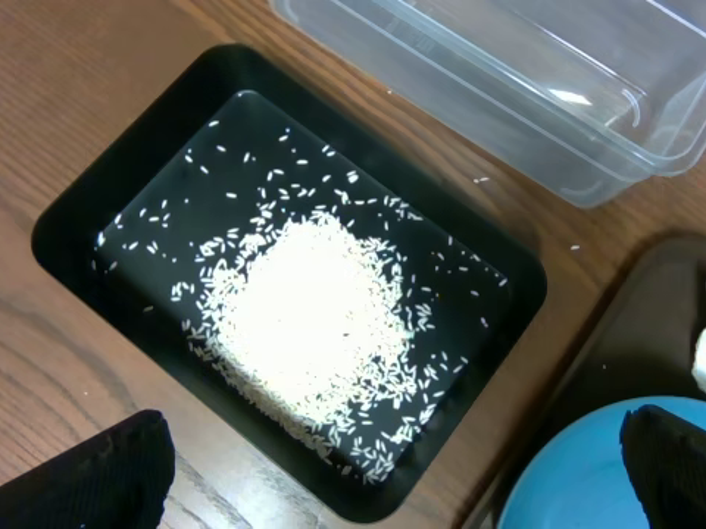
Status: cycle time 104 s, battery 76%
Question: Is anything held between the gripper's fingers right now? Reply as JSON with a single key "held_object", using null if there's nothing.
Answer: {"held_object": null}

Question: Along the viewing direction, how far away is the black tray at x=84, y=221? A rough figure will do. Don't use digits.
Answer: thirty-two centimetres

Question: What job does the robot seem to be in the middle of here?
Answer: Probably transferring or gathering rice

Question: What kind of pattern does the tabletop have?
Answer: Brown wood grain

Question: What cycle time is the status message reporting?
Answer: The reported cycle time is 104 s.

